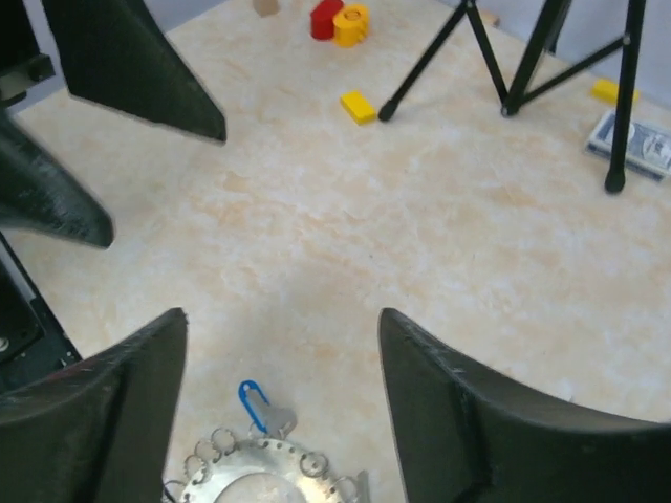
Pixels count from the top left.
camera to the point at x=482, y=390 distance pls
8.4cm.
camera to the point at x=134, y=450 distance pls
8.8cm.
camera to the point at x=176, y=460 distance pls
37.2cm.
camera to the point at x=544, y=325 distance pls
44.3cm.
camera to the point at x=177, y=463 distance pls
37.1cm.
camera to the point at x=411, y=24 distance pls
69.5cm.
